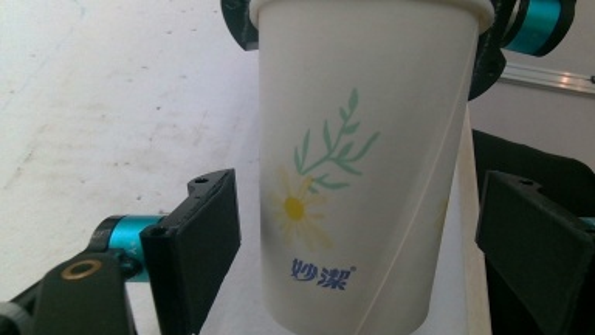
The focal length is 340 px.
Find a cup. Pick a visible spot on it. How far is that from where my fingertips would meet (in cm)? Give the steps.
Where the fingertips would meet: at (357, 208), depth ≈ 11.4 cm
Cup: at (364, 169), depth ≈ 7.3 cm
Forward = object depth - fingertip depth = 7.3 - 11.4 = -4.1 cm
Right of the fingertips ≈ -0.2 cm
Down from the fingertips ≈ -1.1 cm
Total distance = sqrt(forward^2 + right^2 + down^2) = sqrt((-4.1)^2 + (-0.2)^2 + (-1.1)^2) = 4.2 cm
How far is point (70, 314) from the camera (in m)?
0.053
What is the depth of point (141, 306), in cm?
16.2
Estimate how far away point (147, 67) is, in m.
0.247
